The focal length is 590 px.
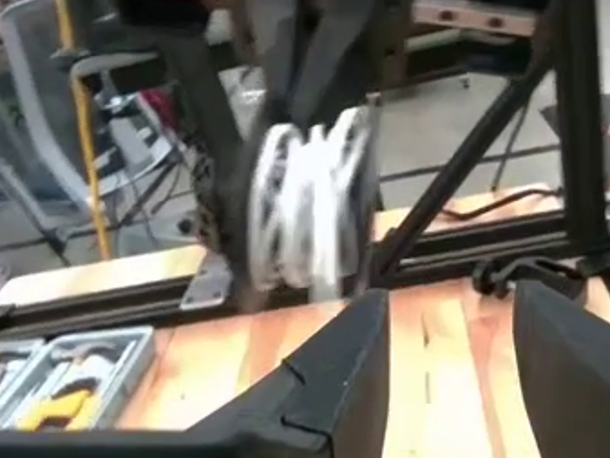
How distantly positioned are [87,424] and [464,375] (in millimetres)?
329

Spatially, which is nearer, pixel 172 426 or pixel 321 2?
pixel 321 2

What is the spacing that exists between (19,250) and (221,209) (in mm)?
2576

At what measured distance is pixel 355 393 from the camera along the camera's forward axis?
7.5 cm

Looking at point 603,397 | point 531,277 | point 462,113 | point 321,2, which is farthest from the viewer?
point 462,113

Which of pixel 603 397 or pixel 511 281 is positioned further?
pixel 511 281

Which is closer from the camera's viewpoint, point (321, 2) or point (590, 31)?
point (321, 2)

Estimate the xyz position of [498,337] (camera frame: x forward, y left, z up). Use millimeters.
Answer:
(523, -179, -100)

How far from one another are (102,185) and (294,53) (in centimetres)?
199.4

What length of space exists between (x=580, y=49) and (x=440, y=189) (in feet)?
0.60

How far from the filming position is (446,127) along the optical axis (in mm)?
3041

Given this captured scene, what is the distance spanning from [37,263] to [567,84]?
2572 millimetres

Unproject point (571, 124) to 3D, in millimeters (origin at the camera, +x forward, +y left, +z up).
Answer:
(521, -251, 99)

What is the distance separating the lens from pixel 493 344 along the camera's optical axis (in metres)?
0.52

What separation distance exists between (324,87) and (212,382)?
1.450 ft

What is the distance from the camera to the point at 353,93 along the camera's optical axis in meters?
0.22

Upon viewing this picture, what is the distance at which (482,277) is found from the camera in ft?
1.86

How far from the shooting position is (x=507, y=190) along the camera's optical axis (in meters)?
0.74

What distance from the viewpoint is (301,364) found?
0.242ft

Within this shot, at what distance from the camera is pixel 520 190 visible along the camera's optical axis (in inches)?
28.72

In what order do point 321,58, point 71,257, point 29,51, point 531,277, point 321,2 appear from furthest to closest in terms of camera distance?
point 71,257 → point 29,51 → point 531,277 → point 321,2 → point 321,58

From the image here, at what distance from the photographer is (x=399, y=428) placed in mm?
468

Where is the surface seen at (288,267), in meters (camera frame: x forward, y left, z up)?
(0.160, 0.004, -0.010)
